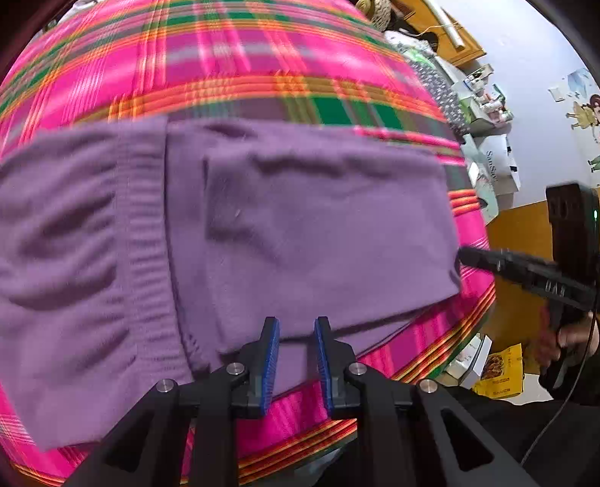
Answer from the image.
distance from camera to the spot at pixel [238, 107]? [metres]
0.152

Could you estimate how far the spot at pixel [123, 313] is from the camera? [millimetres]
82

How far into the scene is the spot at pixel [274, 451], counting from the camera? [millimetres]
117

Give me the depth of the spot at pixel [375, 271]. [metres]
0.156

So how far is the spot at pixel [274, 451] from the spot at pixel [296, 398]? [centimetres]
5.0

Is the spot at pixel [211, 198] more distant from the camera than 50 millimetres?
Yes

